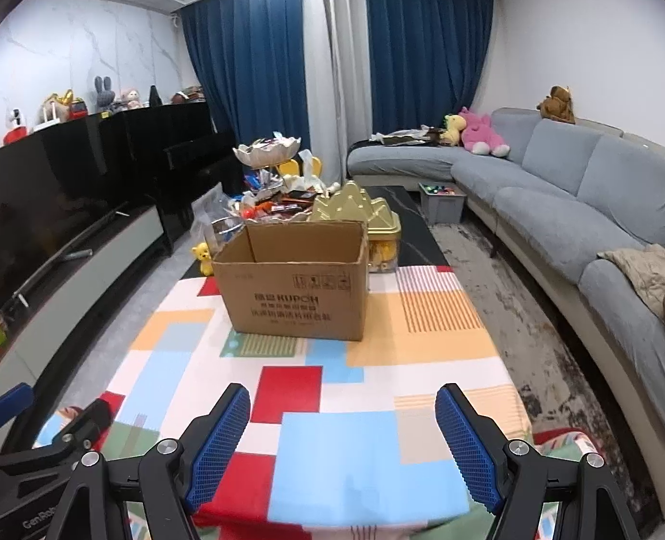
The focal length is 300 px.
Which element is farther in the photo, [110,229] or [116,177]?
[116,177]

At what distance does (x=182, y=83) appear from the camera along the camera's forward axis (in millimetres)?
2395

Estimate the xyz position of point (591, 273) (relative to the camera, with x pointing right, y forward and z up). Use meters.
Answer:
(0.781, 0.643, 0.019)

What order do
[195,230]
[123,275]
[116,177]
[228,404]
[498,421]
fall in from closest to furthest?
1. [228,404]
2. [498,421]
3. [195,230]
4. [123,275]
5. [116,177]

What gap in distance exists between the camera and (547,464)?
56 mm

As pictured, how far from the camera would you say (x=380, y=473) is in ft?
0.91

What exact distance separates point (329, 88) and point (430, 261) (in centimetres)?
236.5

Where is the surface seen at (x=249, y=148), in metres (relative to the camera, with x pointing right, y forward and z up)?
(-0.242, 0.800, 0.362)

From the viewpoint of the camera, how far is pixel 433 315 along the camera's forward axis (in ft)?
1.69

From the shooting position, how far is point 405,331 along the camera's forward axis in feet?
1.59

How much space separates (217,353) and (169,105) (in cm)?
236.3

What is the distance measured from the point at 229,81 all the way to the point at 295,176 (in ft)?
6.83

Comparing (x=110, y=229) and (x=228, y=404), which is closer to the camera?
(x=228, y=404)

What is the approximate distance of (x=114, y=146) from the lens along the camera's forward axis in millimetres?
1467

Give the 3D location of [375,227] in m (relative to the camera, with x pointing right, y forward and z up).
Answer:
(0.088, 0.602, 0.089)

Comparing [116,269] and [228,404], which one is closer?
[228,404]

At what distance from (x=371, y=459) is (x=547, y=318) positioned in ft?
3.66

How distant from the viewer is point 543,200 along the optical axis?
3.342ft

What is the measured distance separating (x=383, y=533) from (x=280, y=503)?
0.428 ft

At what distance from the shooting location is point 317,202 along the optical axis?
0.63 meters

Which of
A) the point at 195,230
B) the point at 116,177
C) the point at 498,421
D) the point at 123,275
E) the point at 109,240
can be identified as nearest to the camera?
the point at 498,421

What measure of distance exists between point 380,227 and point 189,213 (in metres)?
2.18

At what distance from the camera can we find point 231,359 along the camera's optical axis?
458mm
